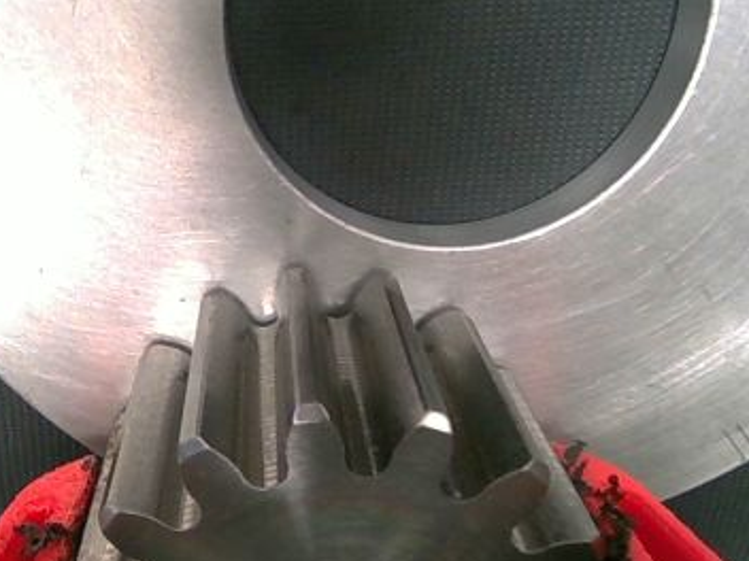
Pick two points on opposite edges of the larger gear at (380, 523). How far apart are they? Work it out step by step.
Physical span ≈ 4.5 cm
Opposite edges: (90, 523), (590, 523)
Apparent span = 590 − 90 = 500 px
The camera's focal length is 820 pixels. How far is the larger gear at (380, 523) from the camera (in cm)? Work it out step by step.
Distance = focal length × physical span / apparent span = 820 × 4.5 / 500 = 7.4 cm
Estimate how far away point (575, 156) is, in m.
0.10
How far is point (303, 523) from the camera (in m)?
0.07
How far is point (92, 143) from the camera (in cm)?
8.8
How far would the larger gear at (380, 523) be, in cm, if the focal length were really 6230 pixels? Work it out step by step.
Distance = focal length × physical span / apparent span = 6230 × 4.5 / 500 = 56.1 cm
